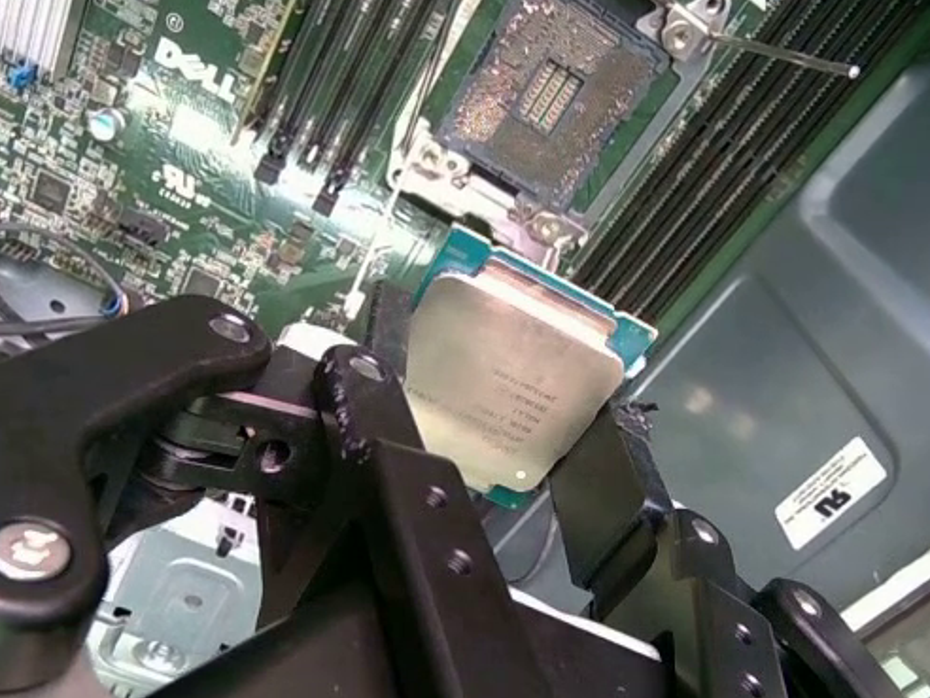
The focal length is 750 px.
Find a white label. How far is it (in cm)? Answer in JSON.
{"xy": [853, 471], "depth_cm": 18.6}
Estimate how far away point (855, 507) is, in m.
0.181
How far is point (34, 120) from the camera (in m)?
0.244
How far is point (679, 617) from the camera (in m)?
0.098
